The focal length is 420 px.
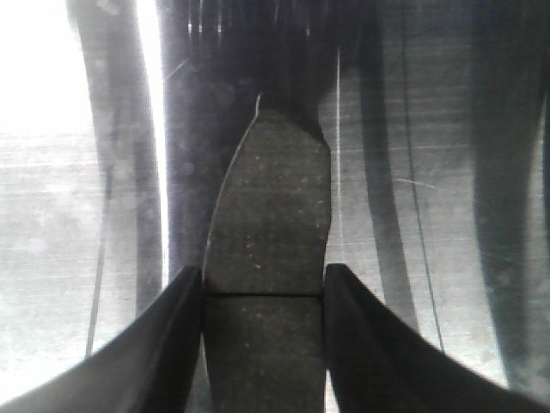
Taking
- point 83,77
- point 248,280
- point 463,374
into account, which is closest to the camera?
point 463,374

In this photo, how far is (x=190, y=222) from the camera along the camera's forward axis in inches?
5.67

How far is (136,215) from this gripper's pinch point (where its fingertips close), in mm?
54

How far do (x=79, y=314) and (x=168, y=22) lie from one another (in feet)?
0.335

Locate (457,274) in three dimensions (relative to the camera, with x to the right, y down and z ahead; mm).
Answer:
(68, 31, 150)

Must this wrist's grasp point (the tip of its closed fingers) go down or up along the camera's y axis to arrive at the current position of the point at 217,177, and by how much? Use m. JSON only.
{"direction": "up", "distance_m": 0.033}

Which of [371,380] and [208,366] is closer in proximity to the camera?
[371,380]

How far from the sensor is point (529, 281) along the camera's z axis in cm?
15.1

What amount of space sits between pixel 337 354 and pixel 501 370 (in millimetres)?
88

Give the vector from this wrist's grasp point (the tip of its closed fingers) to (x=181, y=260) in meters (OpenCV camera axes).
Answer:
(-0.028, -0.005, 0.024)

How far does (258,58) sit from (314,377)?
98mm

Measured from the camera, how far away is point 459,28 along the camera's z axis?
0.470 feet

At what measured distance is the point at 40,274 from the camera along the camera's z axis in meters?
0.145

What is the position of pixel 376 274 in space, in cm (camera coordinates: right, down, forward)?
(3.9, 3.1, 14.9)

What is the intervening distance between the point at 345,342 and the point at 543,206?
100mm

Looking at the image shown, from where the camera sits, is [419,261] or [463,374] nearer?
[463,374]

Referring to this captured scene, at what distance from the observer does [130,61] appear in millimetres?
140

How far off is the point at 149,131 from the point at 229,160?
0.028 metres

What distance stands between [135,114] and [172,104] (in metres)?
0.013

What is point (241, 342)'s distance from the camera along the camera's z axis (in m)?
0.115

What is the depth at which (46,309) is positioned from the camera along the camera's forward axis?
0.478ft

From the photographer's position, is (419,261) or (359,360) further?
(419,261)

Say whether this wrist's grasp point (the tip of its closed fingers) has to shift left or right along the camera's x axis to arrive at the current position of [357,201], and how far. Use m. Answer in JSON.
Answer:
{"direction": "right", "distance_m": 0.032}

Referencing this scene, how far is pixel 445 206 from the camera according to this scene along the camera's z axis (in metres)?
0.148

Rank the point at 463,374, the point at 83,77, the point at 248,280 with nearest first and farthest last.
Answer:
the point at 463,374 → the point at 248,280 → the point at 83,77

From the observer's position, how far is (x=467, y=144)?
147 mm

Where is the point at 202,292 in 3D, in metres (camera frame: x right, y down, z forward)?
(-0.016, 0.027, 0.109)
